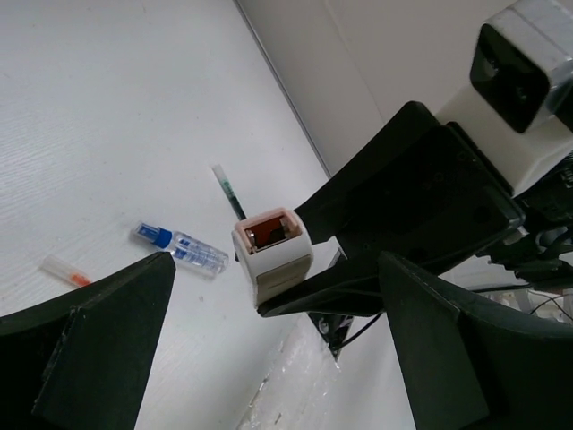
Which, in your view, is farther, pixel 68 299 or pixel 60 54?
pixel 60 54

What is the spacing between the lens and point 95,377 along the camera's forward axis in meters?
0.09

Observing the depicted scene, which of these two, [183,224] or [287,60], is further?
[287,60]

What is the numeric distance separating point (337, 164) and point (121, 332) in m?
0.83

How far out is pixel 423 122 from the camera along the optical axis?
0.17 meters

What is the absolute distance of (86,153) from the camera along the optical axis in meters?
0.40

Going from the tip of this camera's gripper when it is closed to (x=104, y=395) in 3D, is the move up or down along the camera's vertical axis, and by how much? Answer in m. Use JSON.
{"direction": "down", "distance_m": 0.032}

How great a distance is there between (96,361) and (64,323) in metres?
0.02

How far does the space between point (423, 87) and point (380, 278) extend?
705mm

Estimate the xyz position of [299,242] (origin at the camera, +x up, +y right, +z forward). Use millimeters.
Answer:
(-9, 4, 141)

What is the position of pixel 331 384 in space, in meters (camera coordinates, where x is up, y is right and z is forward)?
(-0.299, 0.077, 0.634)

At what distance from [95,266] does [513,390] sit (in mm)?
397

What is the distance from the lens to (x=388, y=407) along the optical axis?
767 mm

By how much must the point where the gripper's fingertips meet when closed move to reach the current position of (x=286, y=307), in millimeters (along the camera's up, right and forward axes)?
(-27, 5, 23)

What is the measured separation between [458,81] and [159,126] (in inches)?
23.07

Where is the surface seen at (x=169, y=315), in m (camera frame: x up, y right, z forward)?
(-0.116, -0.145, 0.424)

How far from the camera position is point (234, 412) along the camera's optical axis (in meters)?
0.46

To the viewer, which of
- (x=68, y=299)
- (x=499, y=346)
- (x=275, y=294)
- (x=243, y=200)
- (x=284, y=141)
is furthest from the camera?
(x=284, y=141)

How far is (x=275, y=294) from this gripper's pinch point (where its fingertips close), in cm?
2.7

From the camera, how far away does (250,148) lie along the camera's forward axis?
633 millimetres

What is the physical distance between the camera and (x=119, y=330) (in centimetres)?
10.3

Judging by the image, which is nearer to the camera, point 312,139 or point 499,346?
point 499,346

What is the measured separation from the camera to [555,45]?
0.13m

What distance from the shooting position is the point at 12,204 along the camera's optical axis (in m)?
0.33

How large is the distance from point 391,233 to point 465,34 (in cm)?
64.6

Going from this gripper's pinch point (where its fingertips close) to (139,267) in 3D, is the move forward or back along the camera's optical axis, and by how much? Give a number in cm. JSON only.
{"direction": "back", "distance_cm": 2.9}

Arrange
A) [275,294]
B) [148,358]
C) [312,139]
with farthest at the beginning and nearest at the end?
[312,139] > [275,294] > [148,358]
